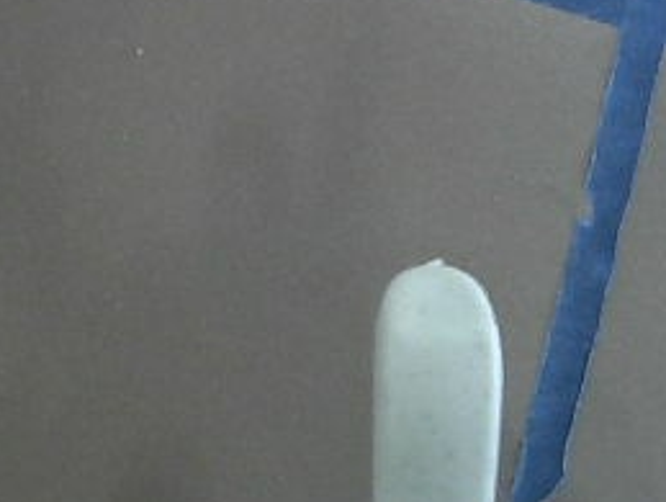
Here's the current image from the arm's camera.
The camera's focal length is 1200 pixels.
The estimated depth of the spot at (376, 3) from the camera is 9.6 inches.
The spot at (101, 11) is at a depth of 9.3 inches.
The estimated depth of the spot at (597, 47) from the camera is 9.8 inches.
